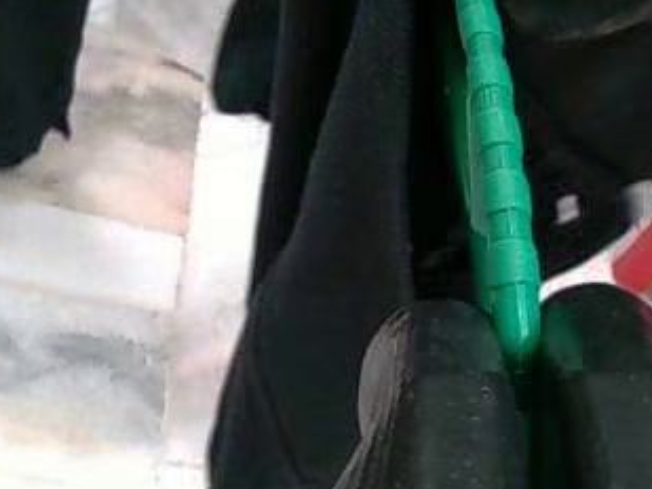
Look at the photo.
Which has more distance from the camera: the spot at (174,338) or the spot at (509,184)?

spot at (174,338)

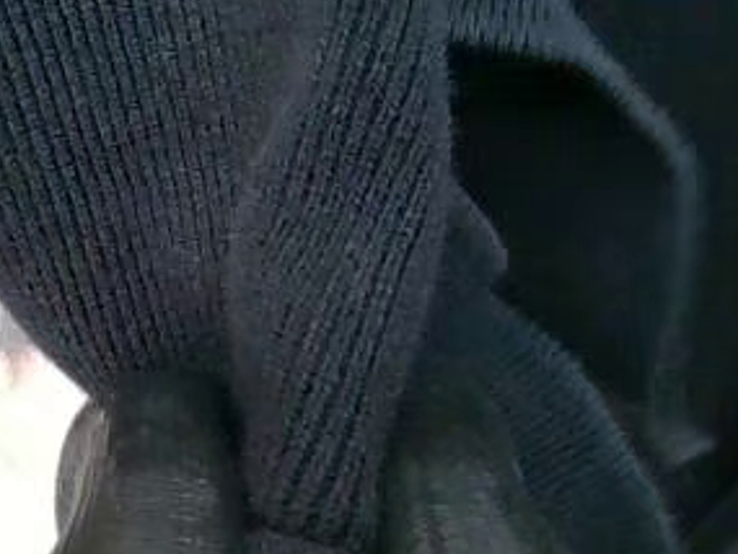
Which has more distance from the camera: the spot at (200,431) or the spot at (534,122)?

spot at (534,122)

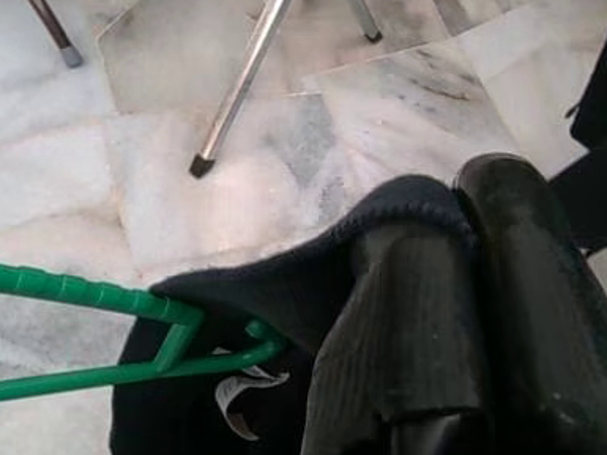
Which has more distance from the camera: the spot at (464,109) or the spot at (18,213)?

spot at (464,109)

